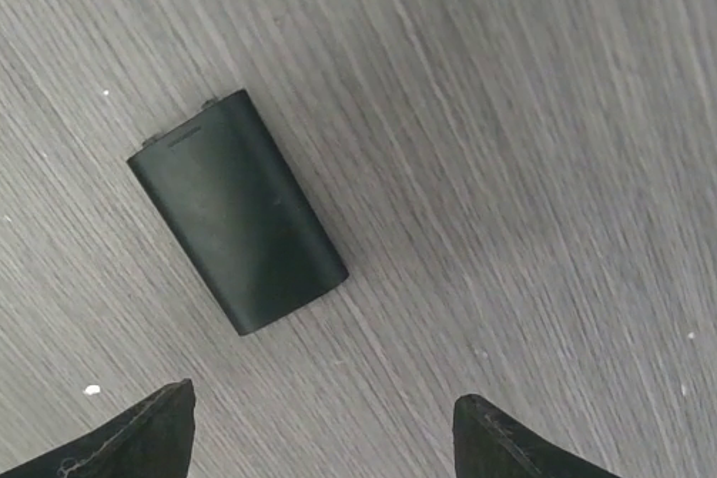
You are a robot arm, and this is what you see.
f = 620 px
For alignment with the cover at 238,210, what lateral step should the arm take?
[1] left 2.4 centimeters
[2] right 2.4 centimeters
[1] left 2.4 centimeters

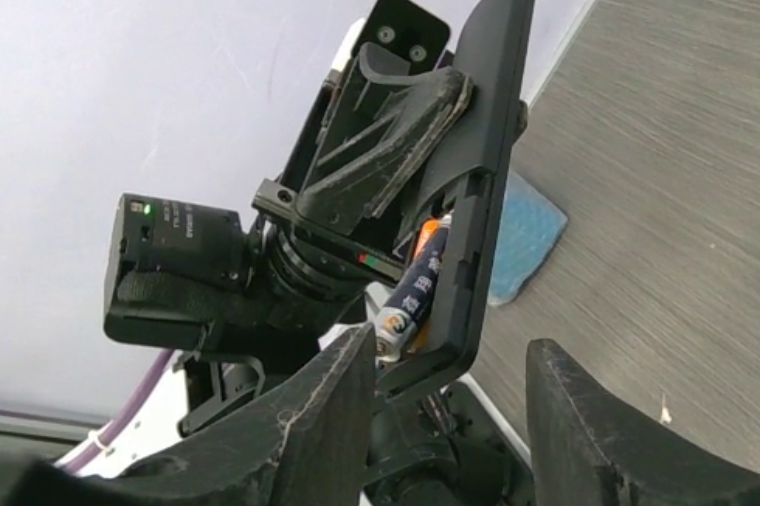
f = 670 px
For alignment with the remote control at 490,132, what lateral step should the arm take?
Right 1.1 centimeters

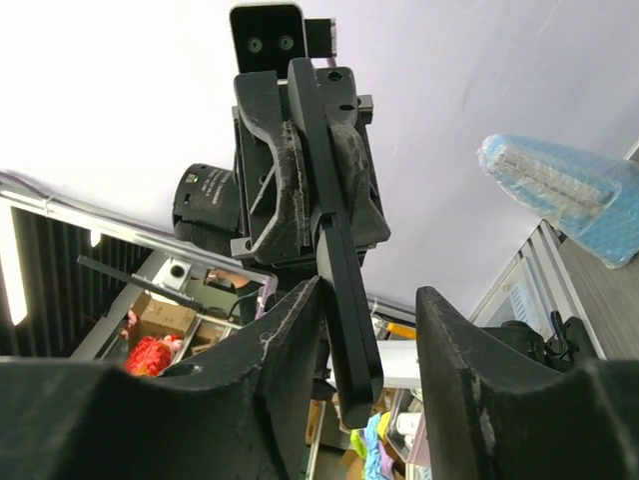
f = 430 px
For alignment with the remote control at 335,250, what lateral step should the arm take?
Left 1.0 centimeters

